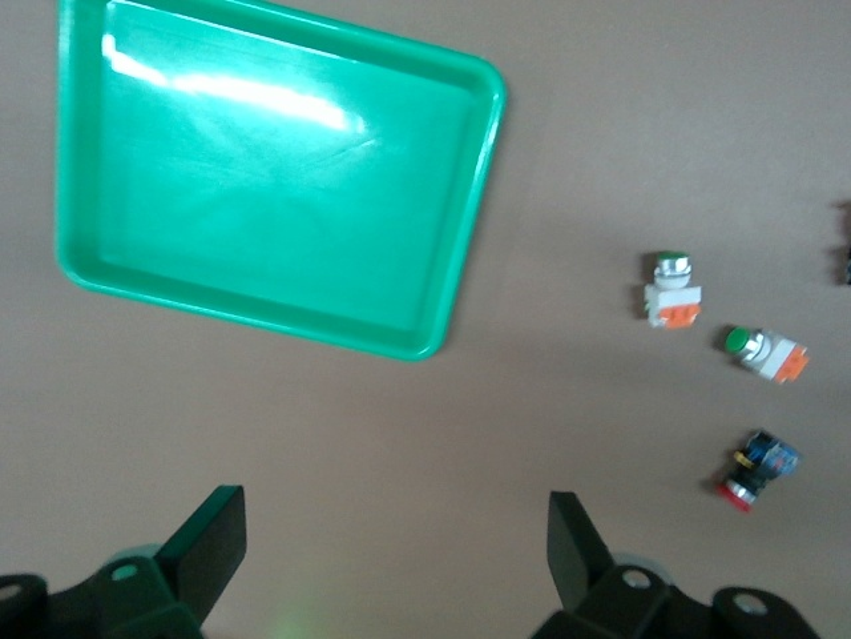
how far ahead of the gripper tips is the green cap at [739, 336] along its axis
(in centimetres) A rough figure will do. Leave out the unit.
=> 31
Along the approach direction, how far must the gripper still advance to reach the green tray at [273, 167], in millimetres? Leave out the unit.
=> 285
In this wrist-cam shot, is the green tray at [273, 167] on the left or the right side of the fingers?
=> left
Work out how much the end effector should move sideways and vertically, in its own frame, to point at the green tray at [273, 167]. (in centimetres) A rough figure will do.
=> left 12 / up 17
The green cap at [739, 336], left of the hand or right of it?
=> right
